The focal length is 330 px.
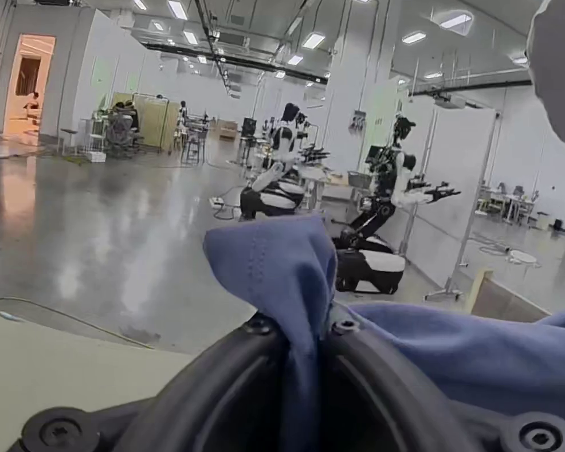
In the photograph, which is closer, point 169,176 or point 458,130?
point 458,130

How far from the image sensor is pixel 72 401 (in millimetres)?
678

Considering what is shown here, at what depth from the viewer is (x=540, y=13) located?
0.78 m

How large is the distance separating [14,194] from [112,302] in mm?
2410

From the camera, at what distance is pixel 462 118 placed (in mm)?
2759

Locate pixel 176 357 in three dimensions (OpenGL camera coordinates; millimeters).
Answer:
(-341, -436, -986)

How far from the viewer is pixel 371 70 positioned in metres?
5.68

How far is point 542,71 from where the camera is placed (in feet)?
2.91

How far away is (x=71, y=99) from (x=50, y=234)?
4.29 metres

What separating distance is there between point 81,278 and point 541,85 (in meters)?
2.94

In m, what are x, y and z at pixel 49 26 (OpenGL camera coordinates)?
(-5.006, 3.858, -4.765)

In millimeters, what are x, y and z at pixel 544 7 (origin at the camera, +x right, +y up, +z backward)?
(996, 778, -757)

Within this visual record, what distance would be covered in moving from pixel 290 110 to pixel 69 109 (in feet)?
15.36

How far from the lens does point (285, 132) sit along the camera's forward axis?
12.988ft

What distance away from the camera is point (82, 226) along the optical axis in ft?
9.56

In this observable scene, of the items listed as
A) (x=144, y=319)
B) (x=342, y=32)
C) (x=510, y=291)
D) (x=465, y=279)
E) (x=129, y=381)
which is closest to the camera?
(x=129, y=381)

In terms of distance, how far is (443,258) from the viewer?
294.1 cm

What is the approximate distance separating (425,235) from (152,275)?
2.70 m

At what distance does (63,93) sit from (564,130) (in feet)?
24.33

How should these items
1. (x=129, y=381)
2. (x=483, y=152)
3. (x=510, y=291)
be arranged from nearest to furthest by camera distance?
(x=129, y=381), (x=510, y=291), (x=483, y=152)

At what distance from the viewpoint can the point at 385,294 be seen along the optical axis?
279.2cm

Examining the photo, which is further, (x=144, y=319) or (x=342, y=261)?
(x=342, y=261)
